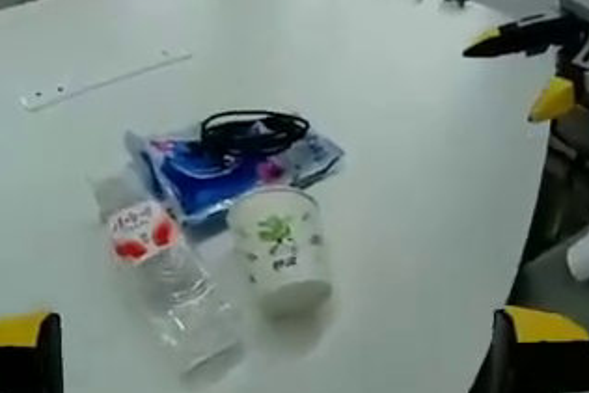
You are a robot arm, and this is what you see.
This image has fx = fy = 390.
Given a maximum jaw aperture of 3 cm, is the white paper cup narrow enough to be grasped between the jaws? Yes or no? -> No
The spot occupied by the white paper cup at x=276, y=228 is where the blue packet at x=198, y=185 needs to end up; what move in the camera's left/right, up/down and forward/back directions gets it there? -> Right by 7.1 cm / down by 2.3 cm / back by 7.3 cm
